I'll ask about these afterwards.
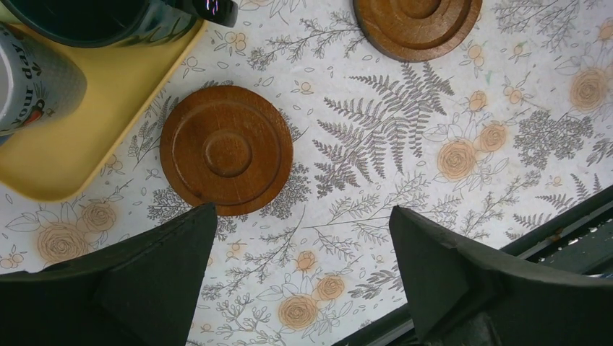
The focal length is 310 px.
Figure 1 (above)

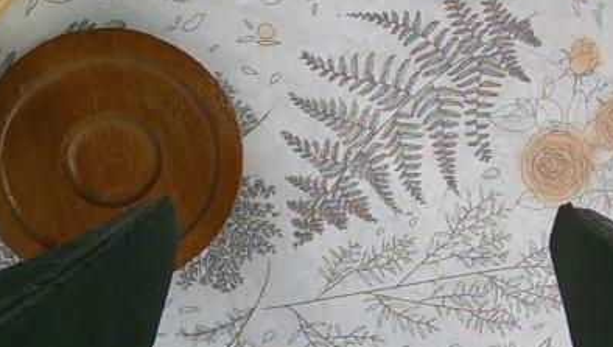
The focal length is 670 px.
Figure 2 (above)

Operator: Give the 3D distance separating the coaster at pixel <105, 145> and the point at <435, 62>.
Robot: 15.5 cm
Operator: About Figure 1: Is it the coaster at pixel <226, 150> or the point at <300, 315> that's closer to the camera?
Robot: the coaster at pixel <226, 150>
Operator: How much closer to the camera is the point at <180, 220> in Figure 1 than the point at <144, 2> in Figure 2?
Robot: 18.1 cm
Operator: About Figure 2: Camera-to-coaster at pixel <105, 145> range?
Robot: 29.5 cm
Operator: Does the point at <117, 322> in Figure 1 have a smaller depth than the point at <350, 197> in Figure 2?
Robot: yes
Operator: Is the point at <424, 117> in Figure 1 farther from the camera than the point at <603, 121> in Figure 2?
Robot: no
